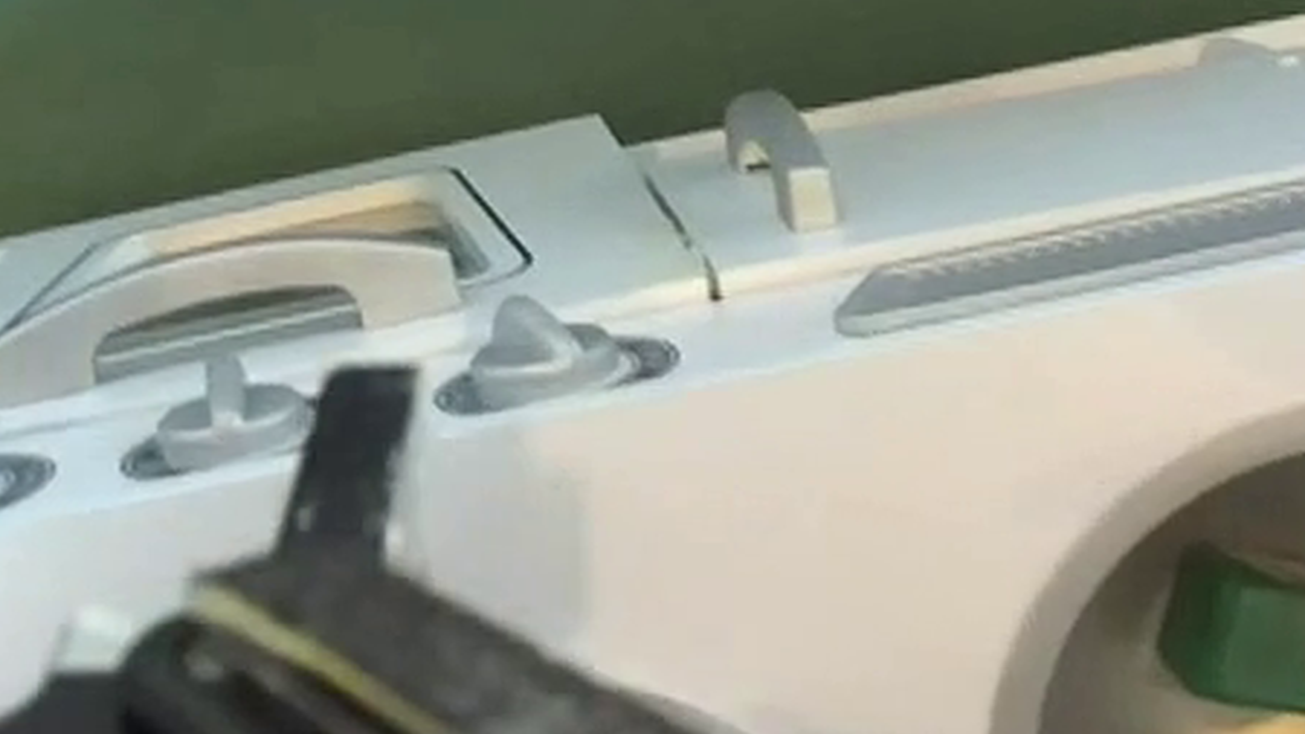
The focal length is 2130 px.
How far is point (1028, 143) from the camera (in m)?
0.616
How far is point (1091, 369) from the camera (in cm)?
45.1
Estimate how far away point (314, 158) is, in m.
0.805
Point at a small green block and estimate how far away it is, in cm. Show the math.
Location: (1254, 636)
Edge pixels: (1231, 709), (1270, 566)
Span in pixels = √((1270 − 1231)² + (709 − 566)²) = 148 px
Actual span ≈ 3.4 cm
Depth = focal length × actual span / span in pixels = 2130 × 3.4 / 148 = 48.9 cm
